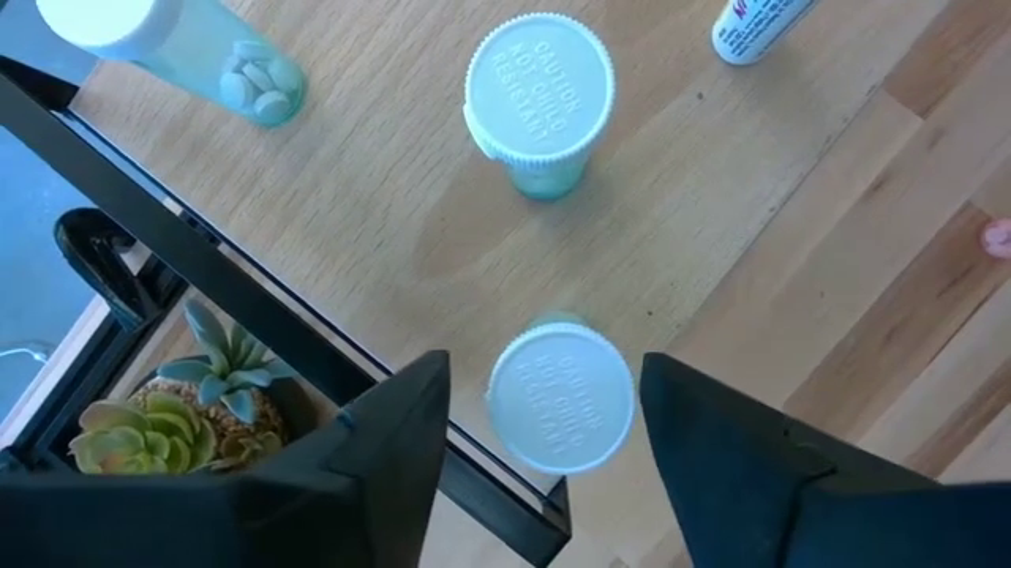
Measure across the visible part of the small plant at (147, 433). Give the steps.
Real span ~ 6.0 cm
Opposite edges: (77, 436), (211, 431)
Span in pixels = sqrt((211 - 77)**2 + (436 - 431)**2) = 134 px
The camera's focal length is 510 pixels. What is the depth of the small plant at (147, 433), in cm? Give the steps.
Depth = focal length * real span / span in pixels = 510 * 6.0 / 134 = 22.8 cm
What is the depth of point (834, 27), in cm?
13.9
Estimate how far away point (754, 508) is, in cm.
6.7
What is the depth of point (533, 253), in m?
0.15
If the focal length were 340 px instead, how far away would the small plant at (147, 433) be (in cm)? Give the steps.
Depth = focal length * real span / span in pixels = 340 * 6.0 / 134 = 15.2 cm
